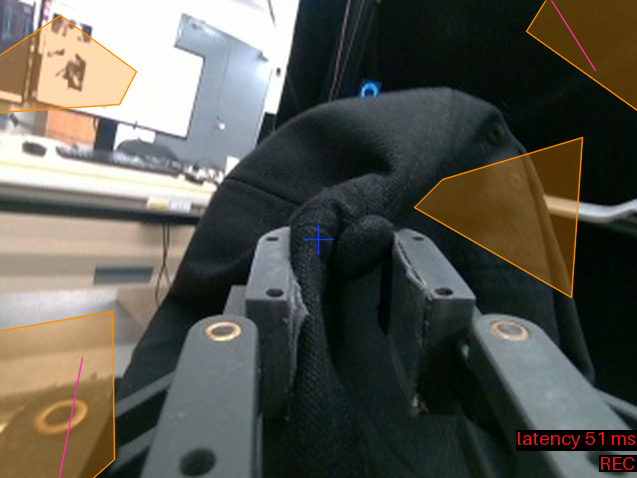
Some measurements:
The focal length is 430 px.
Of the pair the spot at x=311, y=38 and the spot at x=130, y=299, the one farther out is the spot at x=130, y=299.
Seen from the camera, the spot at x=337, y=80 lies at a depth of 1.45 m.
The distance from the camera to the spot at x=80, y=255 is 1.32 m.
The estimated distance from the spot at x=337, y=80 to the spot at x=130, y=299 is 1.33 m.
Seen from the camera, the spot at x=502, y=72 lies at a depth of 1.26 m.
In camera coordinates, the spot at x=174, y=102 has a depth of 1.80 m.
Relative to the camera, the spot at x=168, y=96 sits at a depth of 1.78 m.
